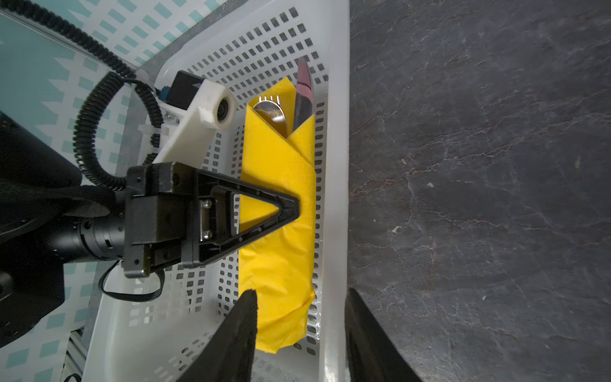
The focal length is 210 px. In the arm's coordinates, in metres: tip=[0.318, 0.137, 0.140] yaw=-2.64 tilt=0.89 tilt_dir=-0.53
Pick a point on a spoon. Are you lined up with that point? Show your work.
Spoon: at (274, 114)
Spot straight below the gripper: (324, 293)
Offset right in the picture ≈ -0.047 m
Offset up in the picture ≈ 0.124 m
Picture right, in the arm's axes = (cos(yaw), sin(yaw)) = (cos(-2.64), sin(-2.64)) = (-0.877, -0.481)
Picture up, in the arm's axes = (-sin(yaw), cos(yaw)) = (0.481, -0.877)
Move = offset right · picture right + offset up · picture up = -0.047 · (-0.877, -0.481) + 0.124 · (0.481, -0.877) = (0.101, -0.086) m
Target = tip + move = (0.318, 0.137) + (0.101, -0.086) = (0.419, 0.051) m
Length of the move = √(0.101² + (-0.086)²) = 0.133 m
Lined up (within 0.02 m)? 0.133 ≥ 0.02, so no
